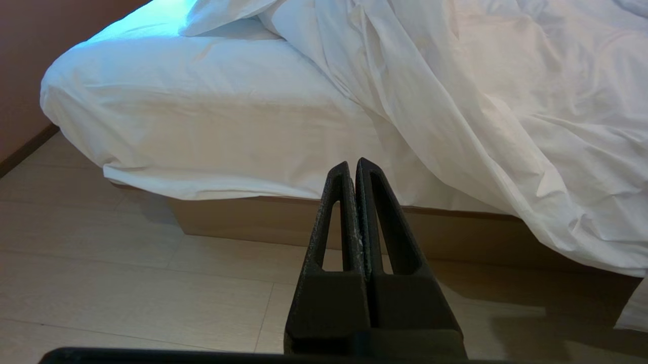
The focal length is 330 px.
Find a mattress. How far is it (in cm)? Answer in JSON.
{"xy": [208, 115], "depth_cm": 66.5}
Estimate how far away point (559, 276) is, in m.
0.905
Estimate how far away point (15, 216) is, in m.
1.152
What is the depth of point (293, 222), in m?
0.931
